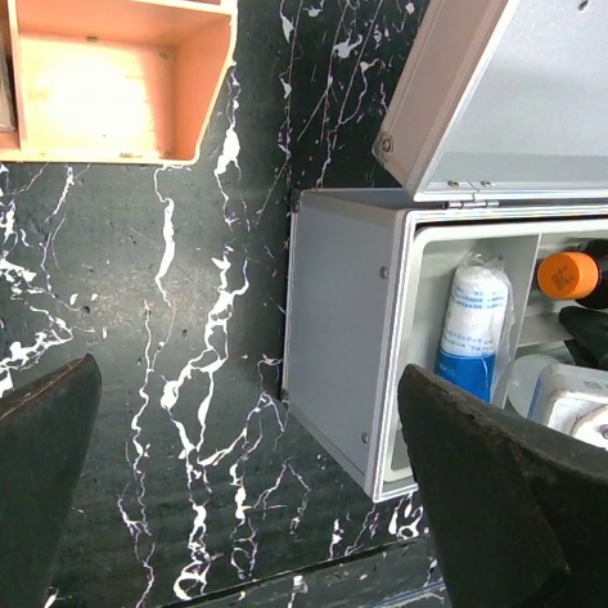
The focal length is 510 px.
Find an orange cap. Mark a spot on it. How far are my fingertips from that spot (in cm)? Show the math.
Where the fingertips would meet: at (245, 367), depth ≈ 14.9 cm
Orange cap: at (567, 274), depth ≈ 29.9 cm
Ahead = object depth − fingertip depth = 29.9 − 14.9 = 15.0 cm
Right of the fingertips ≈ 19.1 cm
Down from the fingertips ≈ -3.6 cm
Straight-line distance = √(ahead² + right² + down²) = √(15.0² + 19.1² + (-3.6)²) = 24.6 cm
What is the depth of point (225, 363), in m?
0.35
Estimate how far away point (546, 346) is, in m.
0.33
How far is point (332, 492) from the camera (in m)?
0.43
